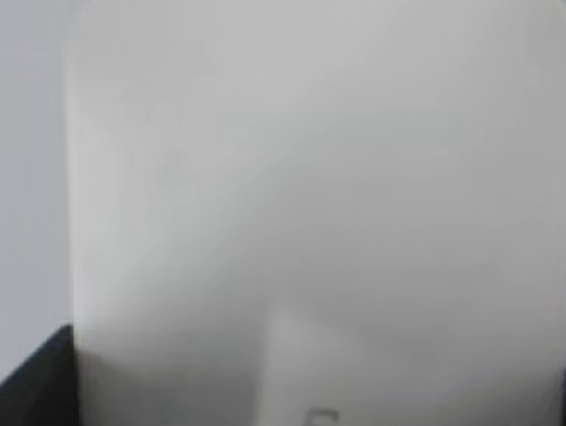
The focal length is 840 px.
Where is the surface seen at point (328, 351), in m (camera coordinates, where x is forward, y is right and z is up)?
(0.101, 0.005, -0.017)

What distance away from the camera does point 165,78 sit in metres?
0.10

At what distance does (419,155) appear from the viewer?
0.10 m

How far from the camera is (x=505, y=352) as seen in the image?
0.10m

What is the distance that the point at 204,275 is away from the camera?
0.10 m

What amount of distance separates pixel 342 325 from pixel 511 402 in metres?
0.02

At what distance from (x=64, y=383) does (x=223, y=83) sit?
0.04 metres

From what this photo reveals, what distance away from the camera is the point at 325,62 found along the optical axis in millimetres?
95

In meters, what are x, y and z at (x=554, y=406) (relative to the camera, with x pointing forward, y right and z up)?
(0.102, 0.033, -0.024)

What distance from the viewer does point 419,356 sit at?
10.1 cm

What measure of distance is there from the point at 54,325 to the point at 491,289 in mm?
75

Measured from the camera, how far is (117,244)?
10.1 centimetres

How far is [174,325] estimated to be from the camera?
103 millimetres

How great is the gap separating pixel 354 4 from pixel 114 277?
0.04 m

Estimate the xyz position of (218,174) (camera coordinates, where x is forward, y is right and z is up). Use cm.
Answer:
(9.8, -0.7, 0.5)

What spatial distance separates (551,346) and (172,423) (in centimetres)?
4.7

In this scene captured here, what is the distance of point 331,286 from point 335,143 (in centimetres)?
1.7

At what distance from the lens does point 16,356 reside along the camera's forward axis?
14.3 centimetres
